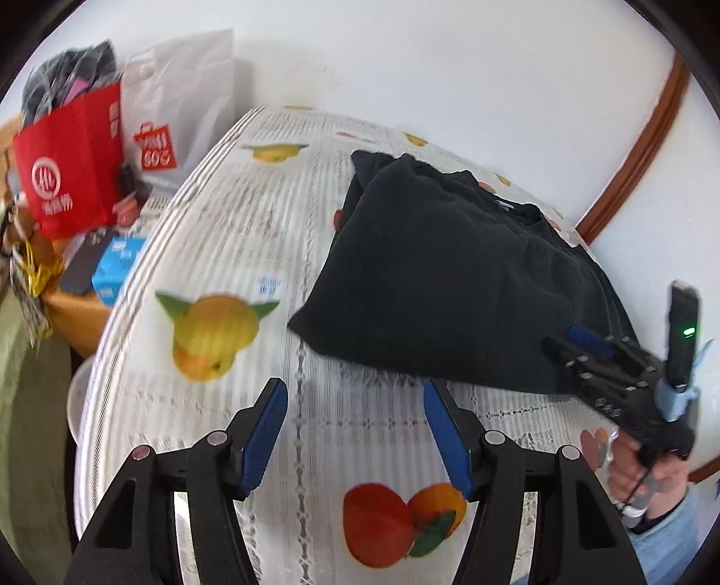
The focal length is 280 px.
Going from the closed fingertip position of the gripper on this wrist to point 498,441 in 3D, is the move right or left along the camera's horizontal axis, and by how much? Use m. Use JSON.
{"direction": "right", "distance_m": 0.043}

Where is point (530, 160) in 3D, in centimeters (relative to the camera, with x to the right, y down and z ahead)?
(40.9, -35.4, 48.0)

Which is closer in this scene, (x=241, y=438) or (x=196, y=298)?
(x=241, y=438)

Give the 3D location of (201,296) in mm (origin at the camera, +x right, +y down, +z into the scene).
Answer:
(-101, -11, 164)

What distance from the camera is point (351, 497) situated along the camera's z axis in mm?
124

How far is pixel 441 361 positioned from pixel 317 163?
26.4 centimetres

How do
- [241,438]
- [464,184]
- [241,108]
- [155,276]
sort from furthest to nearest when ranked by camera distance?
1. [241,108]
2. [464,184]
3. [155,276]
4. [241,438]

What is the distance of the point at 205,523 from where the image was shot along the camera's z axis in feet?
0.135

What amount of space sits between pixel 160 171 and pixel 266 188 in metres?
0.318

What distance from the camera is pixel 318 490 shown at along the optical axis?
0.401 feet

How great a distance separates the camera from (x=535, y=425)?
0.582ft

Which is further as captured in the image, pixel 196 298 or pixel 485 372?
pixel 485 372

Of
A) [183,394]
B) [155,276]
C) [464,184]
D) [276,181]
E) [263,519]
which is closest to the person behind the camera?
[263,519]

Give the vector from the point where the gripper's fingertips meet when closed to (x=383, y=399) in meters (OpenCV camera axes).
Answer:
(0.017, 0.017, 0.030)

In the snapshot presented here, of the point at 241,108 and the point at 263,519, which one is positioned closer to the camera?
the point at 263,519

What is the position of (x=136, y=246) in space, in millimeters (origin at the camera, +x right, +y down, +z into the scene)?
(-302, -91, 289)

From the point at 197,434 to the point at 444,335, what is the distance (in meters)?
0.164

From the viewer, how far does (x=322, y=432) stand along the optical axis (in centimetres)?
14.2

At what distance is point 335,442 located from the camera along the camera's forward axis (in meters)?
0.140

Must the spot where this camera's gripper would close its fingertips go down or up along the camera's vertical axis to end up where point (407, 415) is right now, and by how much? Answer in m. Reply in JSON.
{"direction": "down", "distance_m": 0.027}

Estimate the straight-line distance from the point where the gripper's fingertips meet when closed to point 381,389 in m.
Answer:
0.040

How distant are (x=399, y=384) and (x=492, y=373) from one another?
0.077 m

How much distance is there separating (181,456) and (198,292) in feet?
0.416

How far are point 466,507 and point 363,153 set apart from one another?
1.195 ft

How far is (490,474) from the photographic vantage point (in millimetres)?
60

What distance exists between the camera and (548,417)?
0.185m

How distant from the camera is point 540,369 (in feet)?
0.658
